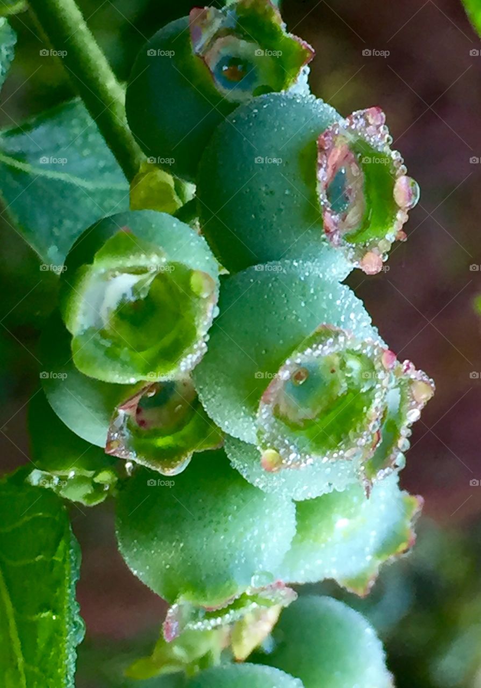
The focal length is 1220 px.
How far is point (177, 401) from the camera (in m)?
0.067
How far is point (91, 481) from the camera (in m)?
0.075
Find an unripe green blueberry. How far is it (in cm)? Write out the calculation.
Location: (306, 383)
Edge pixels: (229, 278), (375, 478)
Size in the image = sqrt((375 - 229)^2 + (478 - 278)^2) = 248 px
Real size ≈ 1.3 cm
Depth = focal length * real size / size in the image = 1220 * 1.3 / 248 = 6.4 cm
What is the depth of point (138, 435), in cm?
6.5
